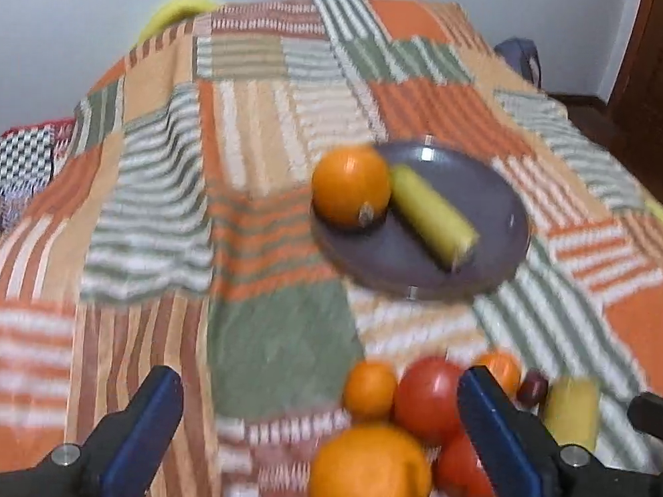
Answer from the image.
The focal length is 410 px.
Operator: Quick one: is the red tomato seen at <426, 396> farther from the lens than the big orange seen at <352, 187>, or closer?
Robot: closer
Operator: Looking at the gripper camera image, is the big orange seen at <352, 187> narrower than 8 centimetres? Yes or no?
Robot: yes
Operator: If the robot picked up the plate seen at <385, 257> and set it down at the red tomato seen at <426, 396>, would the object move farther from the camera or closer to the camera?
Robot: closer
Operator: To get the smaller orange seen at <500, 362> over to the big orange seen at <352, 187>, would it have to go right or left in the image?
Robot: left
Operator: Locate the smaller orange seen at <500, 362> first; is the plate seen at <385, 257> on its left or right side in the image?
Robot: left
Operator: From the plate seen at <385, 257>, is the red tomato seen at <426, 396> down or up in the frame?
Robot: down
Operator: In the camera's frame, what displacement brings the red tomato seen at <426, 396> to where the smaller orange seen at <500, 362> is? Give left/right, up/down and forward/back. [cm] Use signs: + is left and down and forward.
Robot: [-5.6, -0.8, 3.0]
